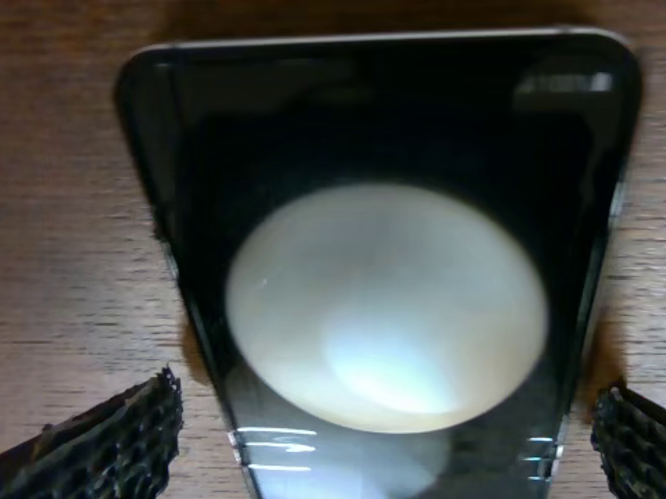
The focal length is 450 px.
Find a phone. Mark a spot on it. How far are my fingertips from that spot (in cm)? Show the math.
Where the fingertips would meet: pixel (393, 409), depth ≈ 9.5 cm
Phone: pixel (484, 117), depth ≈ 6.7 cm
Ahead = object depth - fingertip depth = 6.7 - 9.5 = -2.8 cm
Right of the fingertips ≈ 1.4 cm
Down from the fingertips ≈ -5.4 cm
Straight-line distance = √(ahead² + right² + down²) = √((-2.8)² + 1.4² + (-5.4)²) = 6.2 cm
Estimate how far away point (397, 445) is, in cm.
10.5
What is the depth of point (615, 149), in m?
0.069
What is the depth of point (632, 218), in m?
0.075
